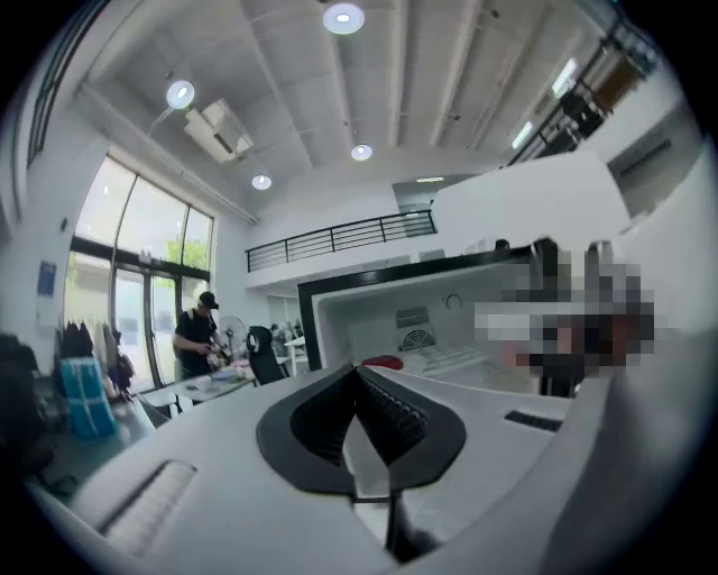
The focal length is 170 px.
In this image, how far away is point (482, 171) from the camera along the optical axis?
411.6 centimetres

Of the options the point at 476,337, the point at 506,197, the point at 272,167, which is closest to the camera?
the point at 476,337

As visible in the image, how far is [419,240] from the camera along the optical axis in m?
4.225

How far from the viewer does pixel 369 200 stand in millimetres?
4384

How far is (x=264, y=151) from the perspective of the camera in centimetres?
333.0

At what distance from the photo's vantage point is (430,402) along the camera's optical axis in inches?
2.45

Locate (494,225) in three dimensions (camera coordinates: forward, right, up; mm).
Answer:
(2339, 2277, 1037)

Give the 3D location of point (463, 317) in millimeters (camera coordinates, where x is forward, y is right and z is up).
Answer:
(412, 281, -84)

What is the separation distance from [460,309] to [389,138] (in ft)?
18.323

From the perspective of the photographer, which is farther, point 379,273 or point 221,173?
point 221,173

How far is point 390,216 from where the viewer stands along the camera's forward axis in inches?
169.53

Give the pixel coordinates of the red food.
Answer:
(381,363)

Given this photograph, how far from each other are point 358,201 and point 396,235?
1414 millimetres

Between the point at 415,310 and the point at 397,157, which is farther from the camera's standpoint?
the point at 397,157

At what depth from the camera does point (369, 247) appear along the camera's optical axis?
4.322m

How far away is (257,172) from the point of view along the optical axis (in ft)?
12.424

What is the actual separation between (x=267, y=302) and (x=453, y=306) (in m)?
5.768

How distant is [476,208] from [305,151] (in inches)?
167.86
